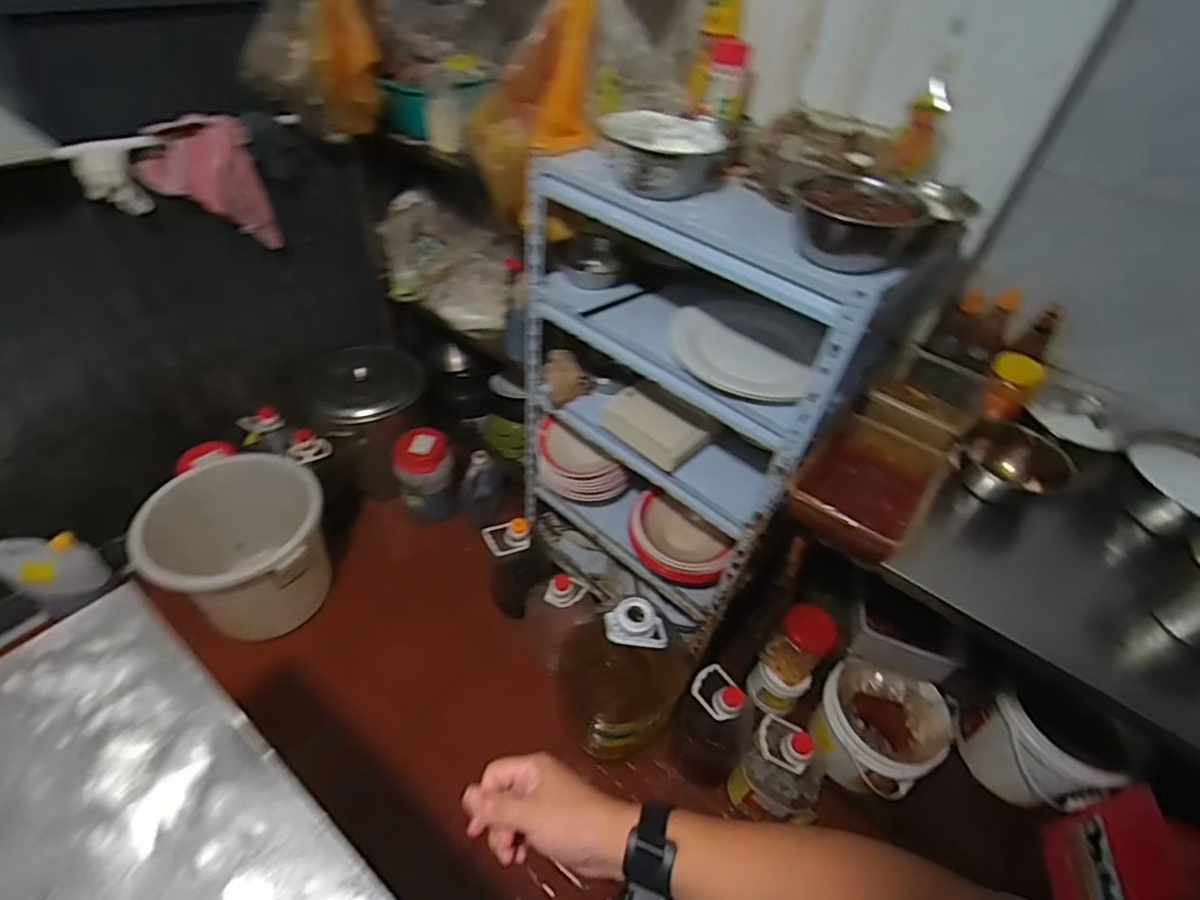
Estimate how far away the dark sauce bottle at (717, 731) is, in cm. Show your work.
Endpoints: (729, 674), (690, 780)
Physical size ≈ 25.1 cm
Apparent size = √((729 - 690)² + (780 - 674)²) = 113 px
Focal length ≈ 570 px
Depth = focal length · physical size / apparent size = 570 · 25.1 / 113 = 126.6 cm
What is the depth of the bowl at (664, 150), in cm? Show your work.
Endpoints: (607, 142), (730, 142)
Physical size ≈ 18.0 cm
Apparent size = 730 - 607 = 123 px
Depth = focal length · physical size / apparent size = 570 · 18.0 / 123 = 83.4 cm
